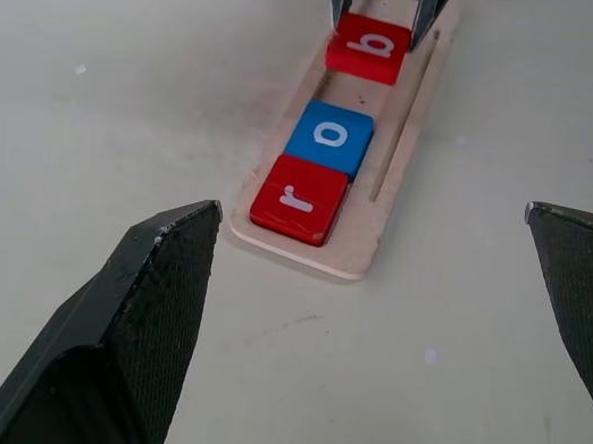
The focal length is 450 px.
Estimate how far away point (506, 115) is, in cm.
21.3
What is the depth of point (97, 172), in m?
0.197
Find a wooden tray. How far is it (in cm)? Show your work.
Location: (398, 108)
Edge pixels: (291, 99), (414, 147)
Span in pixels = √((414 − 291)² + (147 − 99)²) = 132 px
True span ≈ 6.3 cm
Distance = focal length × true span / span in pixels = 450 × 6.3 / 132 = 21.5 cm
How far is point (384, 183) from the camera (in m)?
0.190
